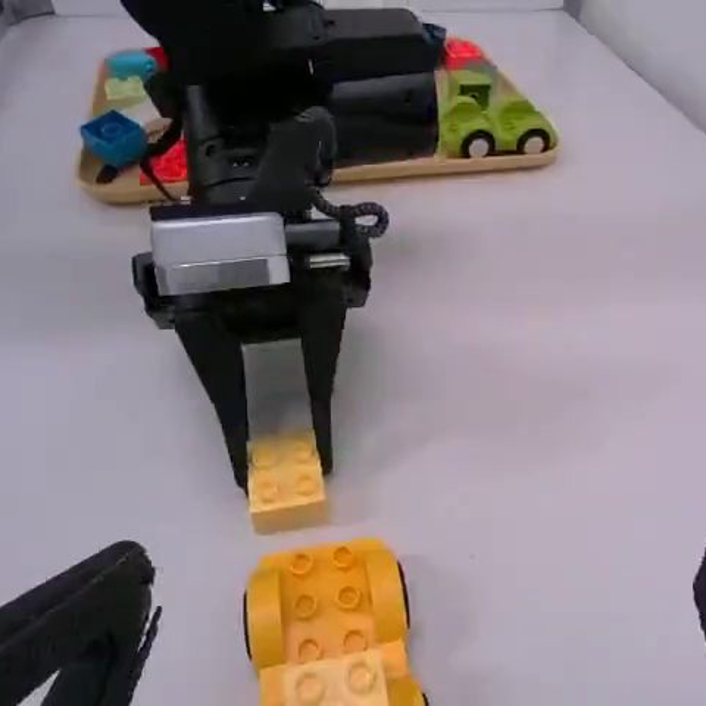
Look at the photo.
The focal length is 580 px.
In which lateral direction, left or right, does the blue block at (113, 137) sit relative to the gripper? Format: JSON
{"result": "left"}

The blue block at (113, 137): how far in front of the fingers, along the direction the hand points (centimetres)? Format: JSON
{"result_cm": 37.5}

